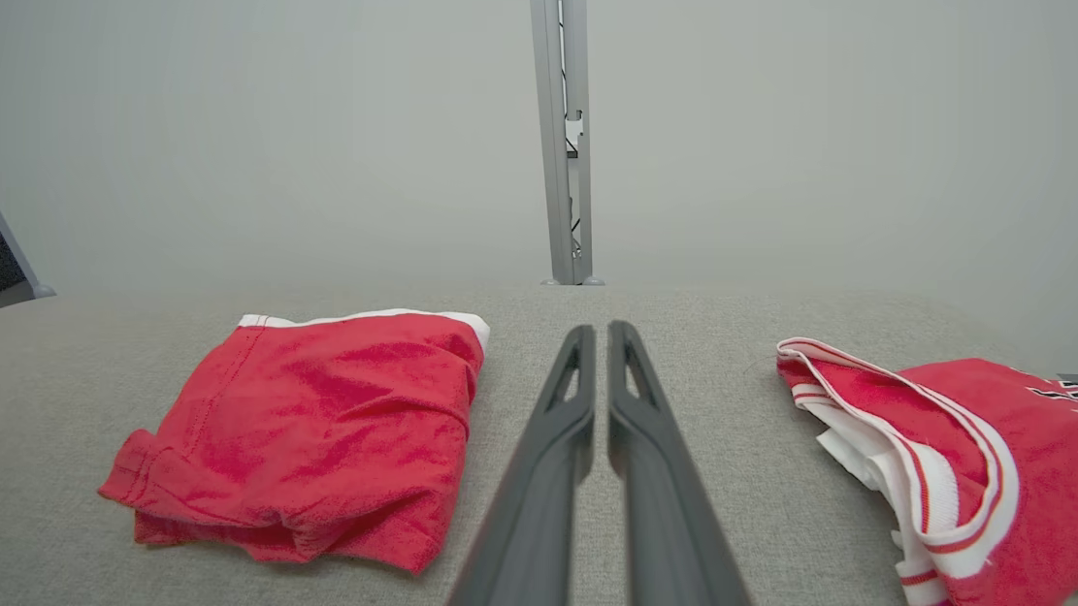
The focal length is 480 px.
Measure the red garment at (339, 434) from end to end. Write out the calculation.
True span ≈ 16.2 cm
Edge pixels: (163, 420), (465, 445)
Span in pixels = √((465 - 163)² + (445 - 420)²) = 303 px
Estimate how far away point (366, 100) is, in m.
0.719
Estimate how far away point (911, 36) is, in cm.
63.6
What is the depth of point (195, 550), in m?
0.217
